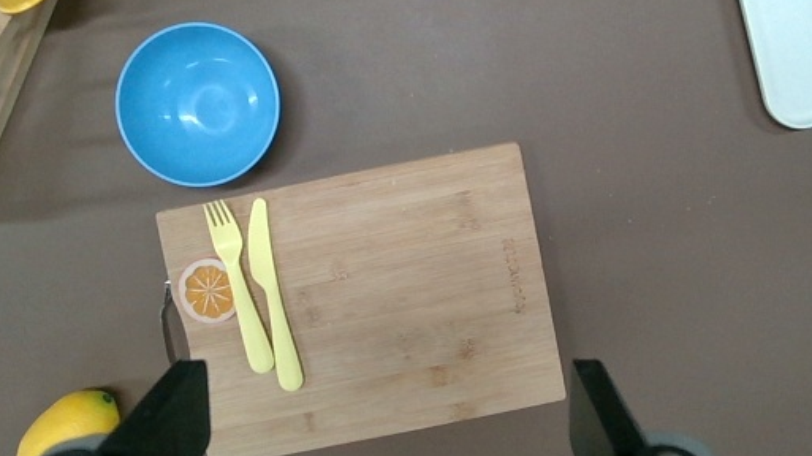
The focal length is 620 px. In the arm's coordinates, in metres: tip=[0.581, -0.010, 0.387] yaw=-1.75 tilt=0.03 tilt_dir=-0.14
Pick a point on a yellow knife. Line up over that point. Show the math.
Yellow knife: pixel (276, 290)
Spot straight below the gripper: (419, 187)
Offset right in the image ≈ -0.128 m
Offset up in the image ≈ -0.089 m
Image right, in the arm's axes = (cos(yaw), sin(yaw)) = (cos(-1.75), sin(-1.75)) = (-0.178, -0.984)
Image up, in the arm's axes = (-sin(yaw), cos(yaw)) = (0.984, -0.178)
Move = offset right × image right + offset up × image up = -0.128 × (-0.178, -0.984) + (-0.089) × (0.984, -0.178) = (-0.065, 0.142) m
New position = tip + move = (0.581, -0.010) + (-0.065, 0.142) = (0.516, 0.132) m
Length of the move = √((-0.065)² + 0.142²) = 0.156 m
Already lined up (within 0.02 m)? 0.156 ≥ 0.02, so no
